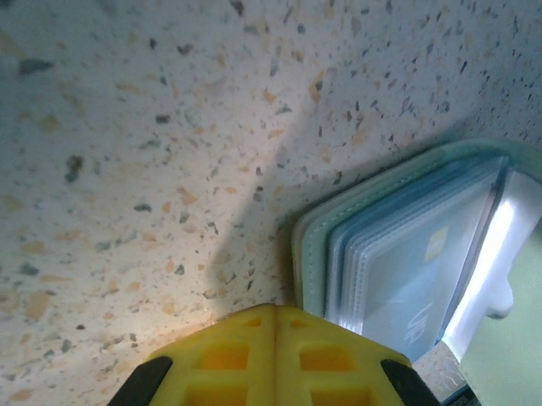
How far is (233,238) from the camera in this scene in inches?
2.86

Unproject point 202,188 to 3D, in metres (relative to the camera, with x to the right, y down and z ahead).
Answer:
(-0.013, -0.003, 0.063)

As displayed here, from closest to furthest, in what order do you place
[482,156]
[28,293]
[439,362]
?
1. [28,293]
2. [482,156]
3. [439,362]

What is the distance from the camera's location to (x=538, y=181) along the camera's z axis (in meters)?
0.09

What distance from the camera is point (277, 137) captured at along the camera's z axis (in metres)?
0.07

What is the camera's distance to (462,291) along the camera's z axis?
0.13 metres

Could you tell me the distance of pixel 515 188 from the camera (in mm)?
100

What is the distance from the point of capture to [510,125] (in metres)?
0.13

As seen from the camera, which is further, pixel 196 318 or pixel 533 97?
pixel 533 97

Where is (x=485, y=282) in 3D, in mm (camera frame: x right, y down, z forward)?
(83, 31, 127)

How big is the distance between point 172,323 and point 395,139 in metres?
0.07

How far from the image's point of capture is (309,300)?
0.285ft

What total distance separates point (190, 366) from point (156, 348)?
1.7 cm

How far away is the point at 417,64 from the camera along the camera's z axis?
83 millimetres

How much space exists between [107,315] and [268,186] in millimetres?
41

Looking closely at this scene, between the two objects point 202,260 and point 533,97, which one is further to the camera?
point 533,97
